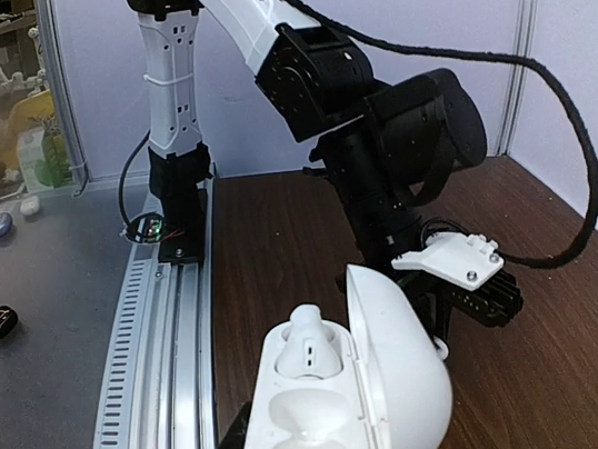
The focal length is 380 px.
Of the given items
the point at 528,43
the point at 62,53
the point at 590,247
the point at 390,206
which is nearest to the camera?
the point at 390,206

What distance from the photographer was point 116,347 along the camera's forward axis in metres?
0.40

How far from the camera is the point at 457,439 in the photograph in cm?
30.7

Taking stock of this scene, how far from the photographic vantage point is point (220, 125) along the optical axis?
0.74 metres

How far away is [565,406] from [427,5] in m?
0.73

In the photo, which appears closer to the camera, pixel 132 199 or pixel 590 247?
pixel 590 247

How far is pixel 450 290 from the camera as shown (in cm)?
23.7

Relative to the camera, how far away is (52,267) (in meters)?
0.51

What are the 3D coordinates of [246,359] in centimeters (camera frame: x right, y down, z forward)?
(-5.8, 14.9, 39.7)

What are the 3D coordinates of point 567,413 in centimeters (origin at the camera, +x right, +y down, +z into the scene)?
(29.5, 21.0, 30.6)

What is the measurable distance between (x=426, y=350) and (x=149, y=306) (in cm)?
45.1

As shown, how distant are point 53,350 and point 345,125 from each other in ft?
1.41

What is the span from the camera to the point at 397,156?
242 millimetres

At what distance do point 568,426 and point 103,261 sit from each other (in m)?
0.65

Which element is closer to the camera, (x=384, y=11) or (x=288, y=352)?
(x=288, y=352)

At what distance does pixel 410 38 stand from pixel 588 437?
2.438 ft

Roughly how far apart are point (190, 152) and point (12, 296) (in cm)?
35.9

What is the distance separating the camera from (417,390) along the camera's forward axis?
6.3 cm

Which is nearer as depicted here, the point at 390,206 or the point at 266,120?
the point at 390,206

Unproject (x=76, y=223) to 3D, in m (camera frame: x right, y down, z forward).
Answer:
(-0.408, 0.000, 0.609)

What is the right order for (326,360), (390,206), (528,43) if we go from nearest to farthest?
(326,360), (390,206), (528,43)

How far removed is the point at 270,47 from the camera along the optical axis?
0.26m

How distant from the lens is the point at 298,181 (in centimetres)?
71.9
